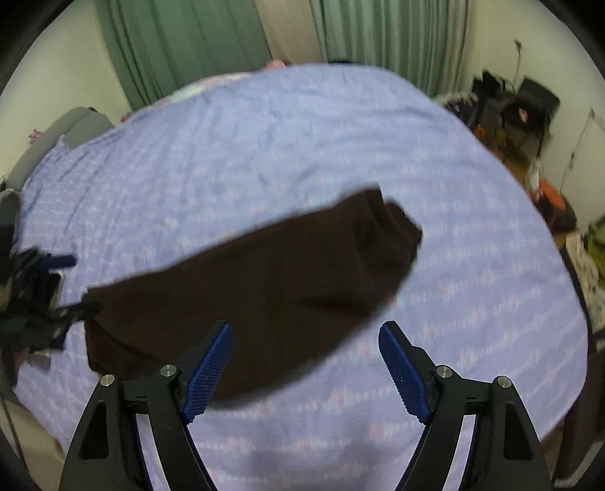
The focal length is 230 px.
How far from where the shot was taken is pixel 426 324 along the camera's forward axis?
10.25 inches

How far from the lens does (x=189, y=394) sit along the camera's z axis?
0.205 ft

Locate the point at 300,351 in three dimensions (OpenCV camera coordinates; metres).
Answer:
(-0.006, 0.105, 0.251)

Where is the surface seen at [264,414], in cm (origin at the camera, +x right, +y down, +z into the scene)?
(-4.9, 18.3, 22.7)

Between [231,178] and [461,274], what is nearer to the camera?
[461,274]

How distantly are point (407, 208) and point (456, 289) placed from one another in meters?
0.160

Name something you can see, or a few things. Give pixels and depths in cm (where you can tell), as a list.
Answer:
- pants (257, 287): 28.4 cm
- sheet (303, 144): 47.8 cm
- grey chair (72, 128)

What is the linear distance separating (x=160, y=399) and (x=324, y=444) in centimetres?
23.0

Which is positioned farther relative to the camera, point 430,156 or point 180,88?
point 180,88

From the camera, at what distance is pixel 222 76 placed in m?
1.227

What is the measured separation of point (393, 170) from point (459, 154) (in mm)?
237

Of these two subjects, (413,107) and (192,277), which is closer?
(192,277)

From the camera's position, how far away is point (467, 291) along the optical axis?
0.276 meters

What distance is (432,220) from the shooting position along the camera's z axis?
1.136ft

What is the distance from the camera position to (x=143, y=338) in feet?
0.827

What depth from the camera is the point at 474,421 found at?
0.588 ft

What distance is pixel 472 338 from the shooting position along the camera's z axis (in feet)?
0.787

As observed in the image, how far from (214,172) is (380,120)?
0.458 meters
